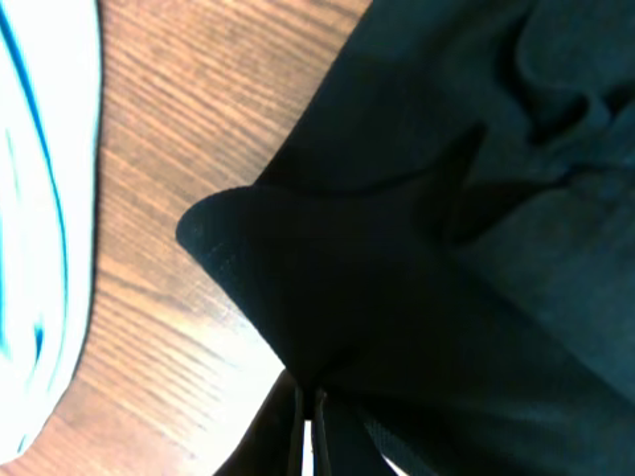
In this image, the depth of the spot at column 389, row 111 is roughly 0.145 metres.
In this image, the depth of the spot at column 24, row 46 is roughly 0.171 metres.
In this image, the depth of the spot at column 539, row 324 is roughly 0.147 metres.
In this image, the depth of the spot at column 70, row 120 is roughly 0.178 metres.
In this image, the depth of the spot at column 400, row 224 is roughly 0.155 metres.
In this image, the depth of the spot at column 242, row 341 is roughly 0.197 metres.
